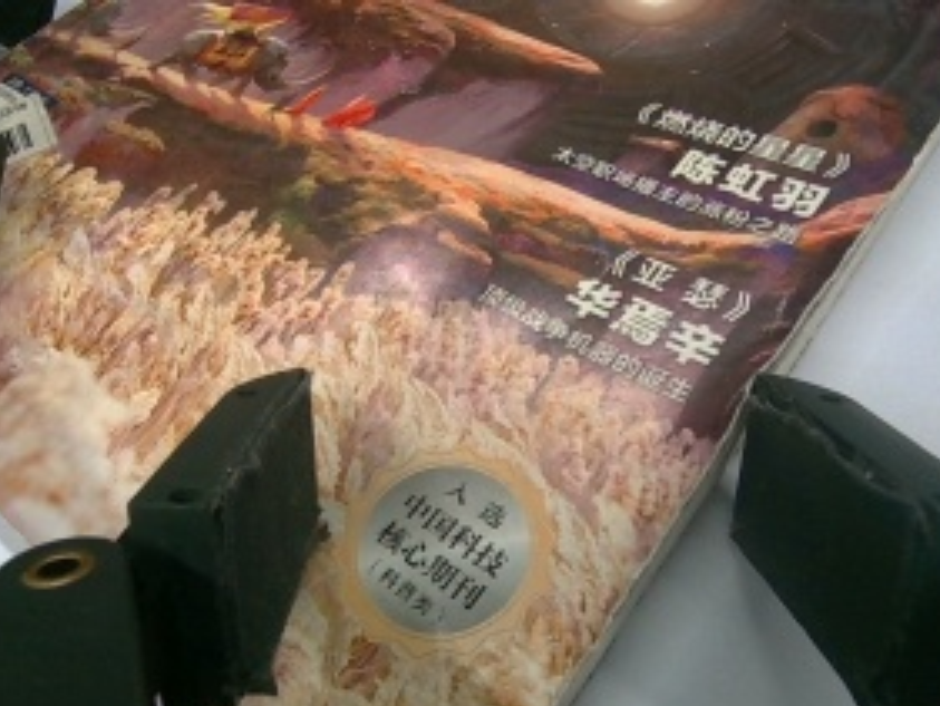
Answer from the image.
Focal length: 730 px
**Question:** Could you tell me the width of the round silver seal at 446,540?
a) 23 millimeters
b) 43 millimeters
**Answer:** a

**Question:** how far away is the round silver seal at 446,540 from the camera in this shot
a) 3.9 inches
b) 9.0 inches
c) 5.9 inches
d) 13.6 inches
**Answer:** a

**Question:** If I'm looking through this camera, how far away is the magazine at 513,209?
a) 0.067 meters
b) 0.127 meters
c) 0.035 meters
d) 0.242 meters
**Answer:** b

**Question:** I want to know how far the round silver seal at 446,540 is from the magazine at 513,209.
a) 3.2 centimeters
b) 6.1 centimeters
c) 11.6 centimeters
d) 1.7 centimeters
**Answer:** b

